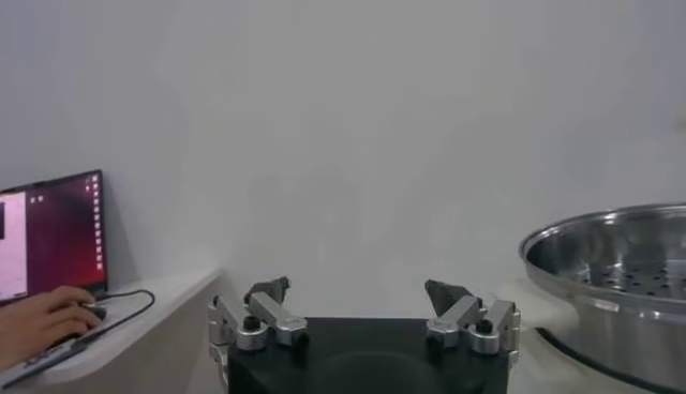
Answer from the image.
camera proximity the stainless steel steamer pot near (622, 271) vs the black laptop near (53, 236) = stainless steel steamer pot
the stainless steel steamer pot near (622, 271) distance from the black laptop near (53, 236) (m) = 0.989
